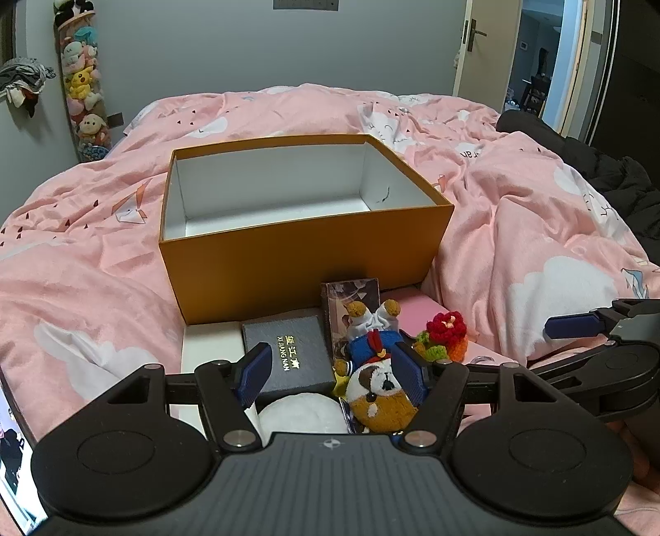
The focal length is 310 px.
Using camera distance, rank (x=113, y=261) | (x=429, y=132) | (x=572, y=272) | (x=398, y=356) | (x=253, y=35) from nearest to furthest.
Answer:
(x=398, y=356) → (x=572, y=272) → (x=113, y=261) → (x=429, y=132) → (x=253, y=35)

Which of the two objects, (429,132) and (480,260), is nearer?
(480,260)

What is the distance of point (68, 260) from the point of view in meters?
0.248

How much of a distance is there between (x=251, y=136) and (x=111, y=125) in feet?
5.944

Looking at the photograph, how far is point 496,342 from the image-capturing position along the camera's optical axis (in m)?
0.270

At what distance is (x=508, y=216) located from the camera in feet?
1.090

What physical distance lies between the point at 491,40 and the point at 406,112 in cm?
154.9

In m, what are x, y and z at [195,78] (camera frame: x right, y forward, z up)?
(-0.874, 1.544, 1.270)

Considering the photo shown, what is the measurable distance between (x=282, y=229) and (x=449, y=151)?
510 millimetres

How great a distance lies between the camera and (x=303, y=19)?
1.460 meters

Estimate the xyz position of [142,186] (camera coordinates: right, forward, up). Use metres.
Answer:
(-0.327, 0.448, 0.153)

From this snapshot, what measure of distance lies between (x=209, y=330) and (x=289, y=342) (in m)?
0.083

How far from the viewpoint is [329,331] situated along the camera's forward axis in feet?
0.984

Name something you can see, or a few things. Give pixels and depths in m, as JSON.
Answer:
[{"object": "rumpled pink duvet", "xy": [536, 215], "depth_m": 0.323}, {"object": "white round plush", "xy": [301, 417], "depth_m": 0.214}, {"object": "white flat box", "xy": [210, 346], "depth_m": 0.265}, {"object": "dark card box", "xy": [350, 293], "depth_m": 0.307}, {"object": "door", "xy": [478, 45], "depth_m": 1.511}, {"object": "red flower", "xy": [445, 334], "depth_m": 0.246}]

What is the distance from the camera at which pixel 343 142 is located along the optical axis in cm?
44.1

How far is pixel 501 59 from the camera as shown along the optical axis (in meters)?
1.652

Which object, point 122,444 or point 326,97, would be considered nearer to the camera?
point 122,444

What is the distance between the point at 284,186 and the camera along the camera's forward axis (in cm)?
46.2
